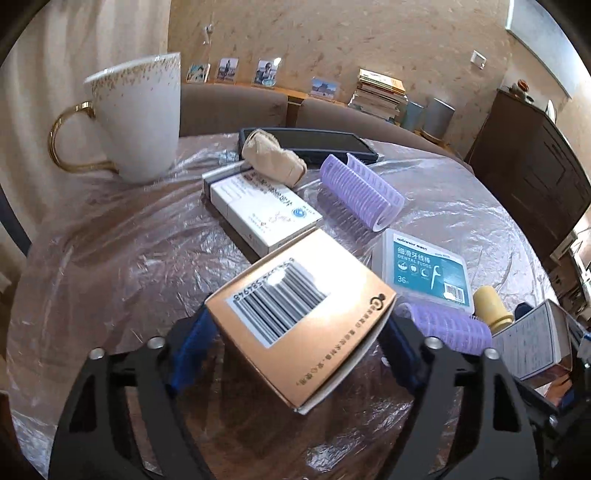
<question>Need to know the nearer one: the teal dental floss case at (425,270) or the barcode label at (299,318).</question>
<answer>Closer: the barcode label</answer>
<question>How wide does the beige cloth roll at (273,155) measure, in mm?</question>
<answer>My estimate is 27mm.</answer>
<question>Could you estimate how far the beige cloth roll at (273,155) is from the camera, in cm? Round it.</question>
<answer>The depth is 16cm.</answer>
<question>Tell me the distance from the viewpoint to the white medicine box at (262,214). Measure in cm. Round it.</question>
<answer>I'd say 15cm.</answer>
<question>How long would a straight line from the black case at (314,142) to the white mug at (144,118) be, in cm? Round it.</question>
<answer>The distance is about 17cm.</answer>
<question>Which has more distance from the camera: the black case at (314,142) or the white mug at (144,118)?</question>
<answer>I'd go with the black case.</answer>
